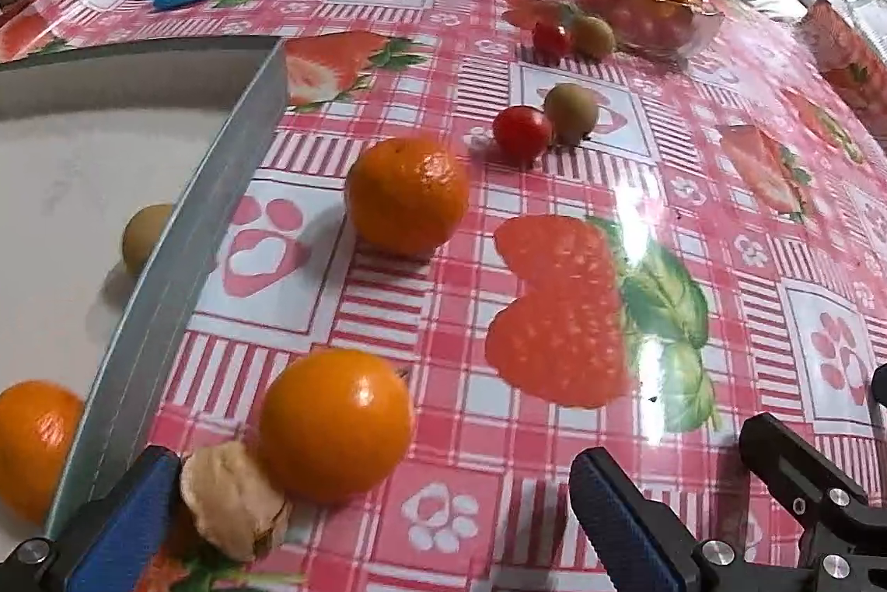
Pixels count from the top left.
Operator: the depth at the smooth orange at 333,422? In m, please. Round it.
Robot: 0.10
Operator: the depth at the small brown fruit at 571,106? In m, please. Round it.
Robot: 0.18
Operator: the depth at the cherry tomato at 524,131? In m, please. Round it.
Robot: 0.17
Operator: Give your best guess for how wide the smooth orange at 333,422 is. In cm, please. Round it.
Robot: 3
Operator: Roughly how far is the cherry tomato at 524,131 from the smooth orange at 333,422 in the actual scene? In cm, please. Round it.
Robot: 13
